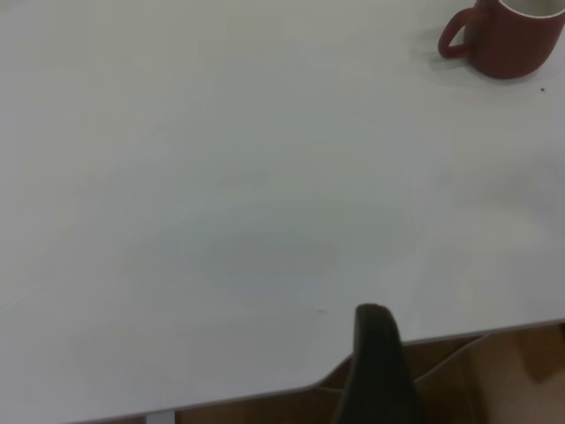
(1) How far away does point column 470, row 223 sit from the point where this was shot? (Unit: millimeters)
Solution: Point column 470, row 223 sits about 513 mm away.
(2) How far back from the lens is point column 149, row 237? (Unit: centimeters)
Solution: Roughly 50.8 cm from the viewpoint.
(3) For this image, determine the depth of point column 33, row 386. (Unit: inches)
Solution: Approximately 17.7 in.
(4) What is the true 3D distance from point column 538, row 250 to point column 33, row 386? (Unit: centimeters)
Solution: approx 45.5 cm
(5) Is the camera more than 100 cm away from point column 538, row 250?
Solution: no
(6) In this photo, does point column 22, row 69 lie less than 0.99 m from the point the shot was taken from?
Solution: yes
